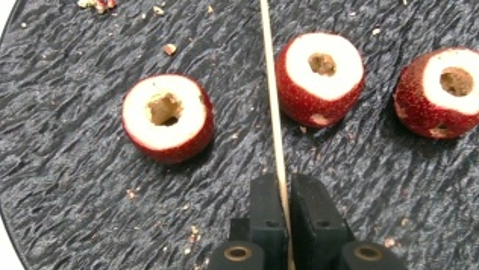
Along the viewing direction, how far away is the black plate?
1. 0.115 m
2. 0.240 m

1. 0.115 m

How much jaw opening does the small red fruit at x=169, y=117 require?
1. 0.045 m
2. 0.073 m
3. 0.028 m

3. 0.028 m

